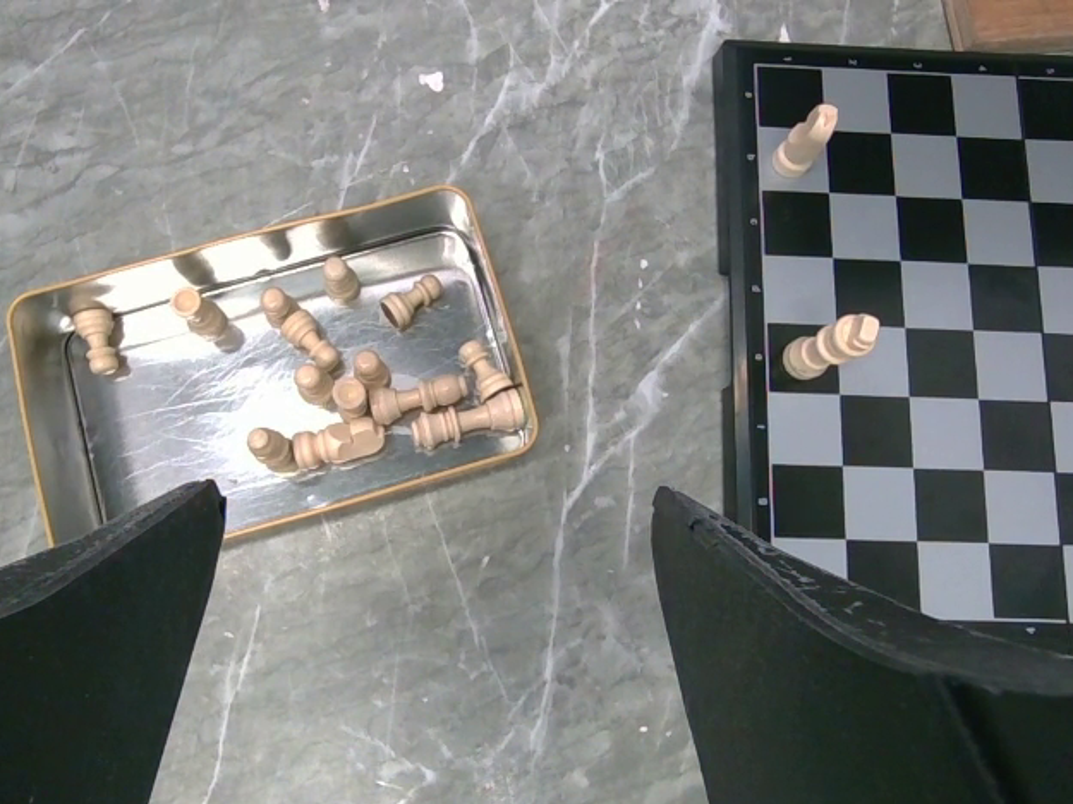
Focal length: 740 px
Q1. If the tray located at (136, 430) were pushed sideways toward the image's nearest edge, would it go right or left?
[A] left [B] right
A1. A

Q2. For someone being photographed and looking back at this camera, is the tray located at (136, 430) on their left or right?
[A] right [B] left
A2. A

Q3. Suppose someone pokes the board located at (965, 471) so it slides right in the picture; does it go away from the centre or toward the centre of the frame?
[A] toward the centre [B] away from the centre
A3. B

